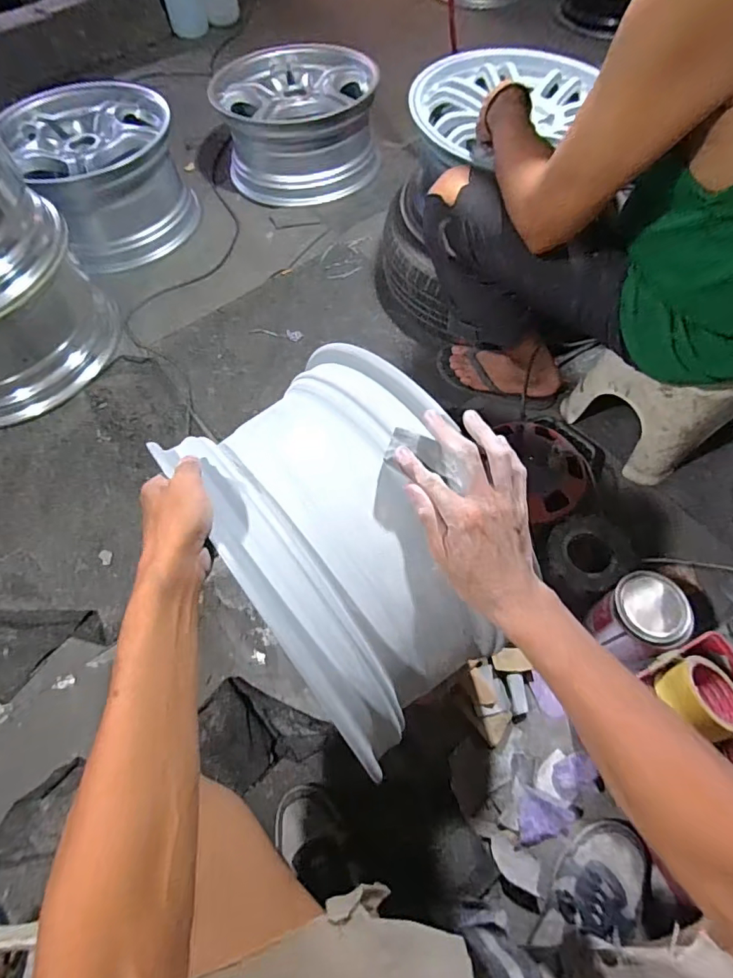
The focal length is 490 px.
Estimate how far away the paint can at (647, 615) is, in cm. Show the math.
Edges: (678, 585), (612, 653)
Real size: about 13.9 cm
Apparent size = sqrt((678 - 612)^2 + (653 - 585)^2) = 95 px
Distance from the camera = focal length * real size / apparent size = 490 * 13.9 / 95 = 71.7 cm
